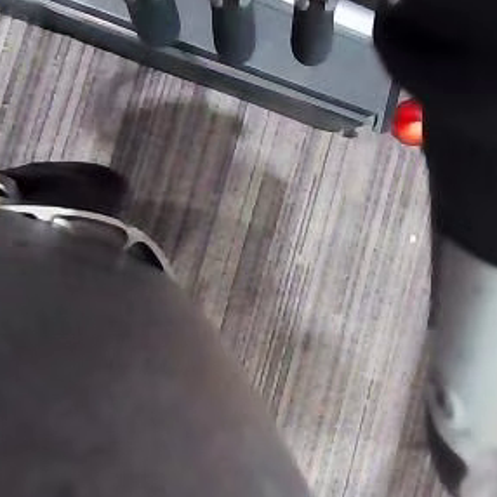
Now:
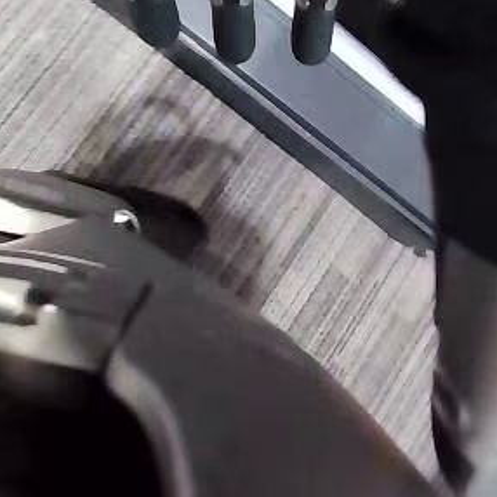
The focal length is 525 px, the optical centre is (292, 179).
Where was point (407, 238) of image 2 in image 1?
[325, 122]
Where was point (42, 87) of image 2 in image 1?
out of view
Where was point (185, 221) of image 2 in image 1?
[99, 179]
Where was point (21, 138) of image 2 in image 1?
out of view
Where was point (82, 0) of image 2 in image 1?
out of view
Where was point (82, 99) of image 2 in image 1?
out of view
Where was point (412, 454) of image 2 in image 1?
[400, 321]
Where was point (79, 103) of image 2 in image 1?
out of view
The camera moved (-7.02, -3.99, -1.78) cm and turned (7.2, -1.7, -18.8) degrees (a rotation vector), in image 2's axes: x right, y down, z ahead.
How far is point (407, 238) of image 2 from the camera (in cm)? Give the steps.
Match in image 1: (325, 122)
Lens distortion: small
With the camera's turn undone = (325, 122) rotated by (-7.2, 1.7, 18.8) degrees = (346, 203)
Parallax in x = 346 - 407 = -61 px
Pixels from centre = 346 - 292 = 54 px
Depth = (focal length * move right - pixels from centre * move ahead) / parallax = (525 * (-7.02) - 54 * (-1.78)) / (-61) = (-3685.5 - (-96.12)) / (-61) = -3589.38 / (-61) = 58.8 cm
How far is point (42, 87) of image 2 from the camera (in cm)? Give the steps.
Match in image 1: out of view, so can't triangulate
Depth ≈ 54.8 cm
